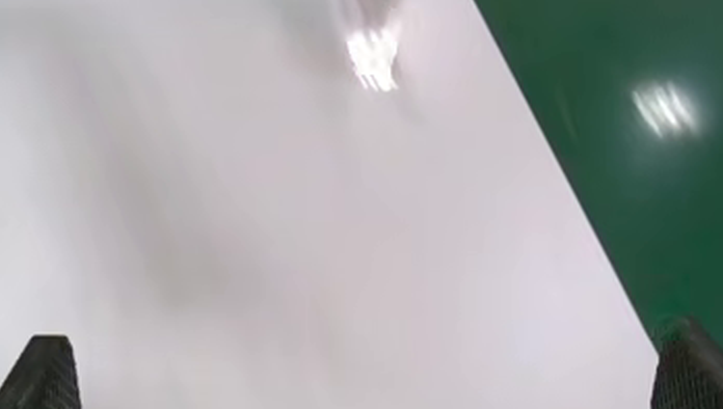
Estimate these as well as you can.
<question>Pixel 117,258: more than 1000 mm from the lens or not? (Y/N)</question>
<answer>N</answer>
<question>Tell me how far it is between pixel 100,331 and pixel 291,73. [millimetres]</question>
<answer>287 mm</answer>
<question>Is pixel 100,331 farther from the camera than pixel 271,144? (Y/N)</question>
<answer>N</answer>
